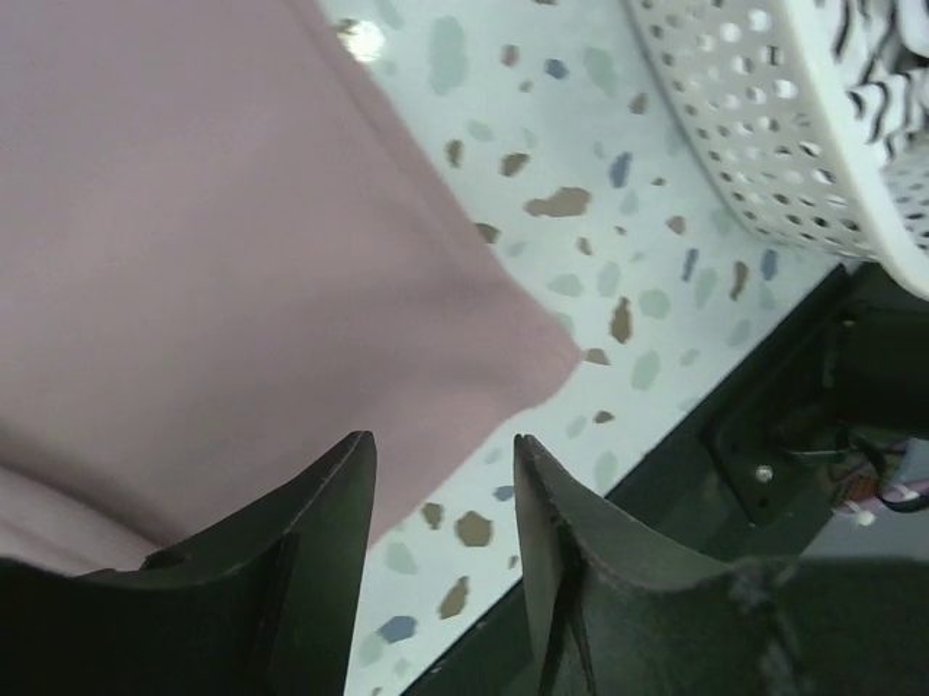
In this image, is the basket at 746,71 less than 15 in from the tips of the fingers?

Yes.

On which side, left or right, of the fingers is the pink fabric at 247,279?

Left.

Along the approach direction, how far must the gripper still advance to reach the pink fabric at 247,279?

2.5 in.

